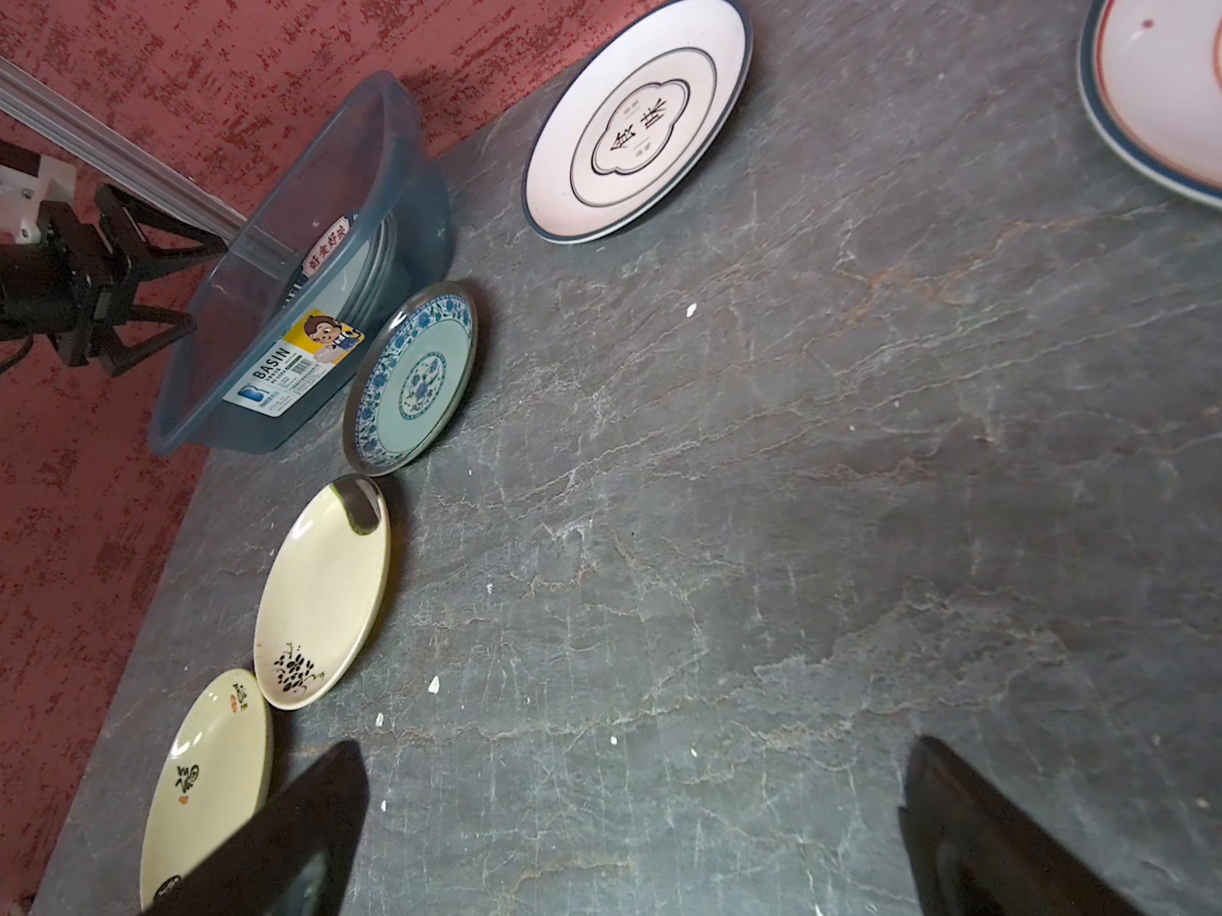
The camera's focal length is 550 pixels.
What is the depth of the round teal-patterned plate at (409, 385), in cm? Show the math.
True size ≈ 15.1 cm
Edge pixels: (363, 474), (459, 286)
Size in pixels = √((459 - 363)² + (474 - 286)²) = 211 px
Distance from the camera = focal length × true size / size in pixels = 550 × 15.1 / 211 = 39.4 cm
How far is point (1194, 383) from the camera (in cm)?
16.8
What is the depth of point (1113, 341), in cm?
18.4
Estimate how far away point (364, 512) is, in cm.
40.1
